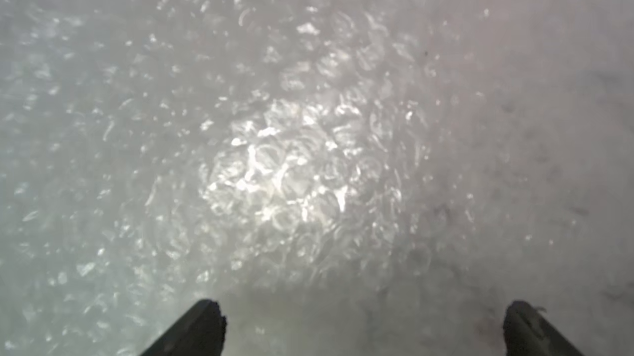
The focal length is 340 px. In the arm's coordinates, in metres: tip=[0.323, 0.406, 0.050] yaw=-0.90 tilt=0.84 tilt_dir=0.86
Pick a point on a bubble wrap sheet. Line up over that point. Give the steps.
Bubble wrap sheet: at (314, 82)
Spot straight below the gripper: (380, 311)
Gap right in the picture ≈ -0.028 m
Gap up in the picture ≈ 0.087 m
Picture right, in the arm's axes = (cos(yaw), sin(yaw)) = (cos(-0.90), sin(-0.90)) = (0.622, -0.783)
Picture up, in the arm's axes = (-sin(yaw), cos(yaw)) = (0.783, 0.622)
Move = gap right × picture right + gap up × picture up = -0.028 × (0.622, -0.783) + 0.087 × (0.783, 0.622) = (0.051, 0.076) m
Goal = tip + move = (0.323, 0.406) + (0.051, 0.076) = (0.374, 0.482) m
Distance to move = √(0.051² + 0.076²) = 0.092 m
Lined up already (within 0.02 m)? 0.092 ≥ 0.02, so no
